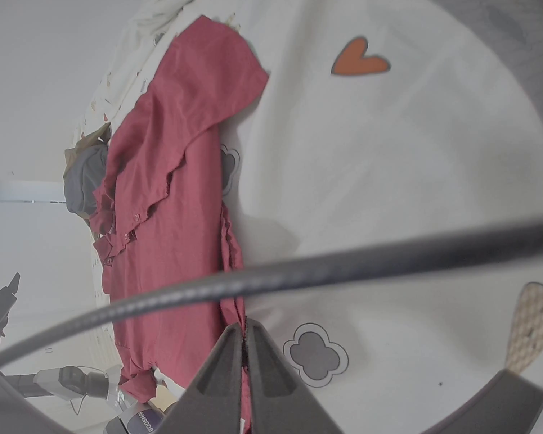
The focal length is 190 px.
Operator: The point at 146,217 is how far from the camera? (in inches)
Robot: ~8.9 in
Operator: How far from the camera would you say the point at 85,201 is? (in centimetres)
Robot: ~48.2 cm
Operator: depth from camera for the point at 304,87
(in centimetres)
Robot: ~11.2 cm
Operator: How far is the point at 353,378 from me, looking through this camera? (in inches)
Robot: ~3.5 in
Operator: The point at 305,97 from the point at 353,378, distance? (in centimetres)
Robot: ~18.1 cm
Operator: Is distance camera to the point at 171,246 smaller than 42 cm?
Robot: Yes
